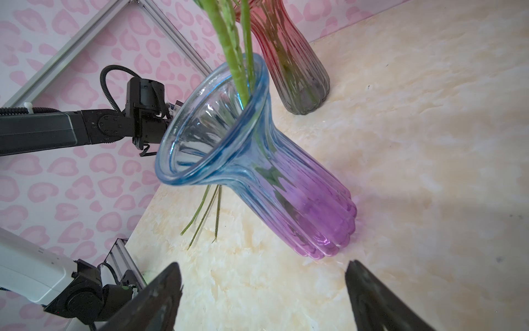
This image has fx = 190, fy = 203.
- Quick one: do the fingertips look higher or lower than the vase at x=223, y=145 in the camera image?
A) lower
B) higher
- A
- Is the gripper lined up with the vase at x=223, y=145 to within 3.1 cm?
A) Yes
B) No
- B
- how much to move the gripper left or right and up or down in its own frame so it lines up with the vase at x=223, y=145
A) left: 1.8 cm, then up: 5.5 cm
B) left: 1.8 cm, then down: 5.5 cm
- A
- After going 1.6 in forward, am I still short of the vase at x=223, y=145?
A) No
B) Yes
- A
